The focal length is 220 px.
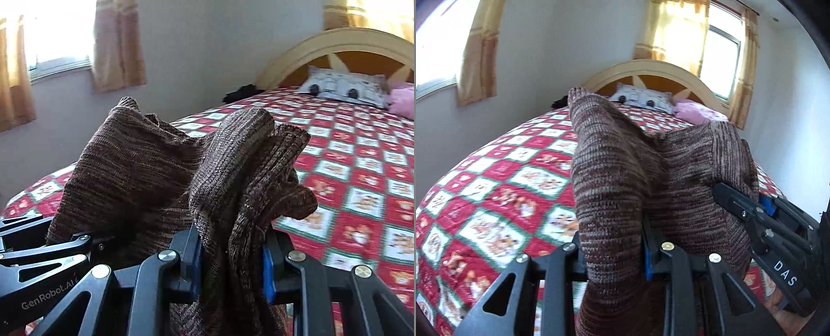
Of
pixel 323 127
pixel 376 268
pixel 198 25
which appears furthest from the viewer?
pixel 198 25

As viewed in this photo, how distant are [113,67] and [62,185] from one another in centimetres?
98.3

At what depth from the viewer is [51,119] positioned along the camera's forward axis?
108.8cm

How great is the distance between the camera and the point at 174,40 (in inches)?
62.75

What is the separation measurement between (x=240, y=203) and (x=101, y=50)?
140.8cm

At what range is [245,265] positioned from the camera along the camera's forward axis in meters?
0.08

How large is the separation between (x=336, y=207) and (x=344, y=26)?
157.8cm

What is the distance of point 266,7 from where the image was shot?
1501 mm

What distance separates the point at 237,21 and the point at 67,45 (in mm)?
1495

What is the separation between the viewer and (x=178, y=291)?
0.214 feet

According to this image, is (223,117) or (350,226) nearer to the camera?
(350,226)

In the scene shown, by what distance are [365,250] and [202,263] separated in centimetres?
31.0

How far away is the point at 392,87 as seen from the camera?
3.390ft

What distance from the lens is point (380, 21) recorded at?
95.3 cm

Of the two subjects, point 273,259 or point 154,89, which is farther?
point 154,89

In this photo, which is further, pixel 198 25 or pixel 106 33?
pixel 198 25

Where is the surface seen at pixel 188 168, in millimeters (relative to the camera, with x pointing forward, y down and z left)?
(163, 1, 13)

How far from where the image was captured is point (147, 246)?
0.13 m

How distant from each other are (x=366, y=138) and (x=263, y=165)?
2.516ft

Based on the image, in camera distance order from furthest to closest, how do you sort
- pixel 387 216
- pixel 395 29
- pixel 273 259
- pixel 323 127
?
pixel 395 29, pixel 323 127, pixel 387 216, pixel 273 259

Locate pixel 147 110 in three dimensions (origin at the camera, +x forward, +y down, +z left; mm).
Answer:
(1611, -430, 460)

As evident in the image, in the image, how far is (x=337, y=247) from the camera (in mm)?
277

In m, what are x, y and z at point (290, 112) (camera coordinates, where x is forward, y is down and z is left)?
(0.965, -0.260, -0.391)
